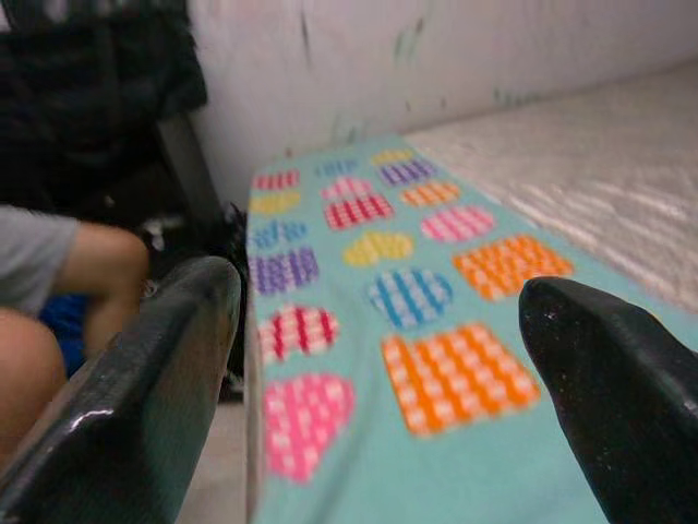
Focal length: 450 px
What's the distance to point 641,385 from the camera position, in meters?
0.064 m.
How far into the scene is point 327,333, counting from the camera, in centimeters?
57.3 cm.
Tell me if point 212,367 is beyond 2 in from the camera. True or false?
True.
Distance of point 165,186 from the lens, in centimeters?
101.9 cm.
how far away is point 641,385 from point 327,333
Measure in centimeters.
51.9 cm.
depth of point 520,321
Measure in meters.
0.105 m.
